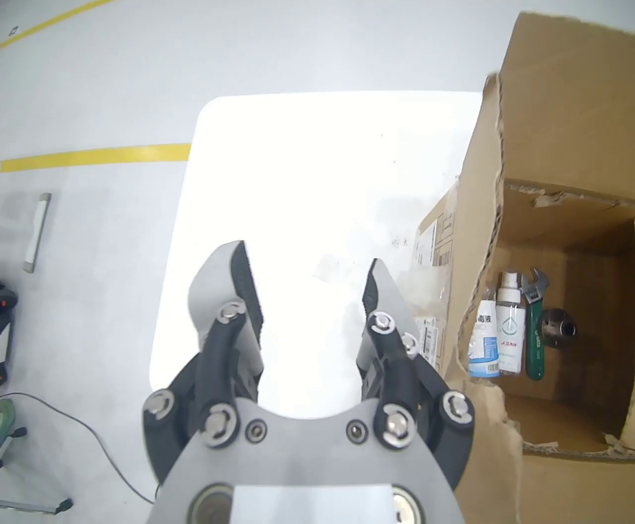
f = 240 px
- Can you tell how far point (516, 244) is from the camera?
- around 340 mm
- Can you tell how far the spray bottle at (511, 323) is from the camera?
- around 296 mm
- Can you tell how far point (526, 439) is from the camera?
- around 186 mm
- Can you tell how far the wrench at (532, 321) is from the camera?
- around 316 mm
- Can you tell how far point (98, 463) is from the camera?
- around 1005 mm
